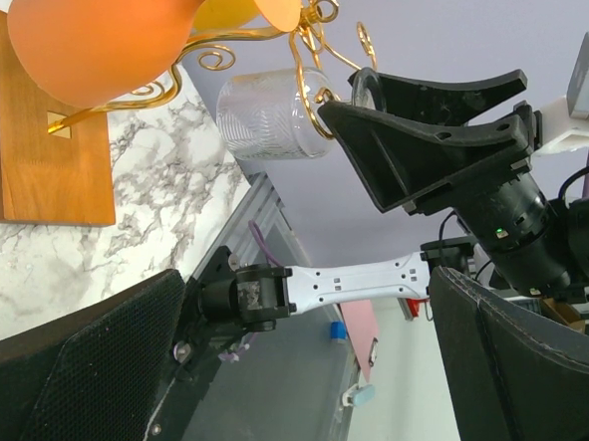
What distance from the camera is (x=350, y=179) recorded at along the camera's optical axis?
0.82m

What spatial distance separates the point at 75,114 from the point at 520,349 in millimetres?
516

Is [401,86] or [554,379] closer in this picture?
[554,379]

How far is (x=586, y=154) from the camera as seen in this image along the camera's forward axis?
649 millimetres

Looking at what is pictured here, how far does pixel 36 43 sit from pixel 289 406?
2.336ft

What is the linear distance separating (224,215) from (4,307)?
36.8cm

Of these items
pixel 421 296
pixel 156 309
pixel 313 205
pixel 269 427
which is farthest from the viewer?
pixel 313 205

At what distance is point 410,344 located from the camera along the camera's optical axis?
1325mm

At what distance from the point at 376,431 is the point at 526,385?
1.29 meters

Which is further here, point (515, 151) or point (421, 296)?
point (421, 296)

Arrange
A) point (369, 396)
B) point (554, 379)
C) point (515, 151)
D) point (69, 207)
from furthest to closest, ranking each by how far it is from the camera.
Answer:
point (369, 396) > point (69, 207) > point (515, 151) > point (554, 379)

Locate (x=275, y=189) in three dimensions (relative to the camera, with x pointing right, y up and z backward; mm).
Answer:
(-37, 63, -890)

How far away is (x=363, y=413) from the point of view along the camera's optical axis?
1231 mm

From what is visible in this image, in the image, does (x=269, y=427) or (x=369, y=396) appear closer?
(x=269, y=427)

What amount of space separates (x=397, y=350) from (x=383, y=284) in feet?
2.77

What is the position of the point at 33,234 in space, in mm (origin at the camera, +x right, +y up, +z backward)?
(-263, -14, -454)

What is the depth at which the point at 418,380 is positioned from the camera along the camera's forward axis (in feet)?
4.14

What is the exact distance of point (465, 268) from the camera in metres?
0.56

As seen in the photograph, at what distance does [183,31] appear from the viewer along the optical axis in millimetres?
277

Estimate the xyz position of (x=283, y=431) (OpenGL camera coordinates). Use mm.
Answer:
(-19, -378, -770)

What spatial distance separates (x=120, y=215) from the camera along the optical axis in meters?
0.55

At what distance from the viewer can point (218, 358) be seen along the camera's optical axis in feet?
2.15

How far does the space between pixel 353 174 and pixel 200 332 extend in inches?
15.77
